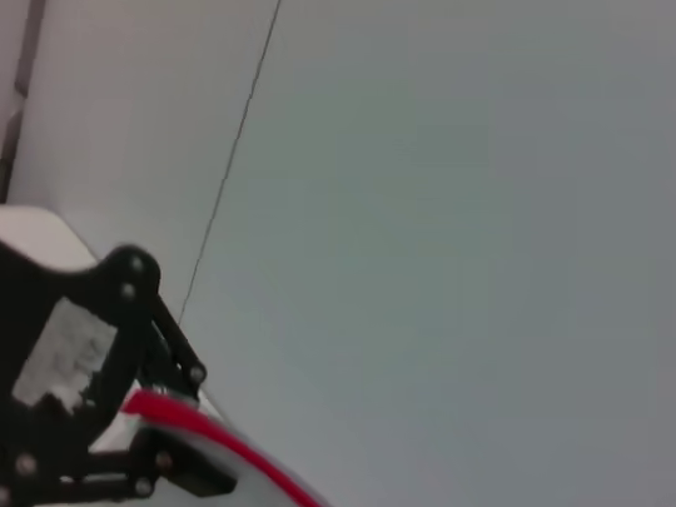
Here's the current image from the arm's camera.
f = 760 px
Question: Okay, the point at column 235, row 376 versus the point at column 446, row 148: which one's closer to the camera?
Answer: the point at column 446, row 148

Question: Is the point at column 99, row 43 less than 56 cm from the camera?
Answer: no

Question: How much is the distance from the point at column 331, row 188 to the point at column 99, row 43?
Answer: 40.7 cm

